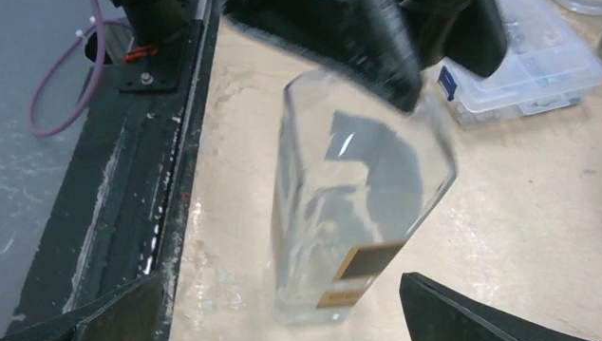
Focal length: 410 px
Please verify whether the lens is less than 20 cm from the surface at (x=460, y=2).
Yes.
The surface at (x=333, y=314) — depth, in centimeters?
31 cm.
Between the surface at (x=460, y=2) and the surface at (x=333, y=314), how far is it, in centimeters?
25 cm.
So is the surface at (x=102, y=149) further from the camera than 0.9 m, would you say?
No.
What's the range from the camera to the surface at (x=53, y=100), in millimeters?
474 mm.
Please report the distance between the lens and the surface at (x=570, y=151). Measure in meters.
0.39 m.
